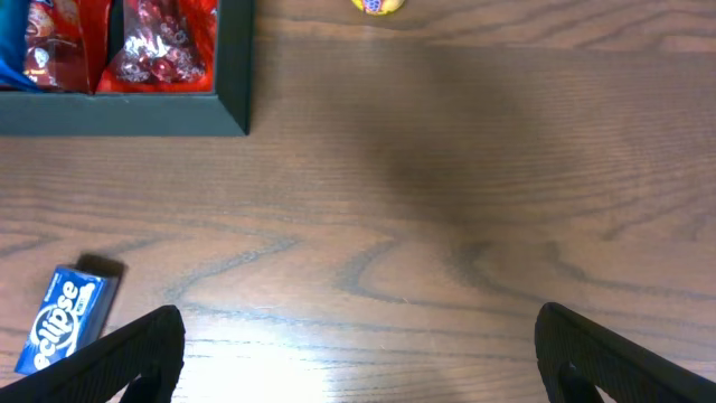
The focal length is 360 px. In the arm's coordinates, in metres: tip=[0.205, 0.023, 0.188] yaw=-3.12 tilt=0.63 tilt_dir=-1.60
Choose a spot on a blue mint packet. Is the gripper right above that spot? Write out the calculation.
Blue mint packet: pixel (71, 317)
Going straight down, the gripper lands at: (345, 294)
Gap right in the picture ≈ -0.197 m
Gap up in the picture ≈ -0.016 m
Picture right, in the arm's axes = (cos(yaw), sin(yaw)) = (cos(-3.12), sin(-3.12)) = (-1.000, -0.022)
Picture up, in the arm's axes = (-sin(yaw), cos(yaw)) = (0.022, -1.000)
Move = gap right × picture right + gap up × picture up = -0.197 × (-1.000, -0.022) + (-0.016) × (0.022, -1.000) = (0.197, 0.020) m
Target = tip + move = (0.205, 0.023) + (0.197, 0.020) = (0.402, 0.043) m
Length of the move = √(0.197² + 0.020²) = 0.198 m
Lined up (within 0.02 m)? 0.198 ≥ 0.02, so no
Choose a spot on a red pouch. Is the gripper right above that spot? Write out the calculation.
Red pouch: pixel (162, 63)
Going straight down, the gripper lands at: (345, 294)
Gap right in the picture ≈ -0.142 m
Gap up in the picture ≈ 0.172 m
Picture right, in the arm's axes = (cos(yaw), sin(yaw)) = (cos(-3.12), sin(-3.12)) = (-1.000, -0.022)
Picture up, in the arm's axes = (-sin(yaw), cos(yaw)) = (0.022, -1.000)
Move = gap right × picture right + gap up × picture up = -0.142 × (-1.000, -0.022) + 0.172 × (0.022, -1.000) = (0.146, -0.169) m
Target = tip + move = (0.205, 0.023) + (0.146, -0.169) = (0.351, -0.146) m
Length of the move = √(0.146² + (-0.169)²) = 0.223 m
Lined up (within 0.02 m)? 0.223 ≥ 0.02, so no
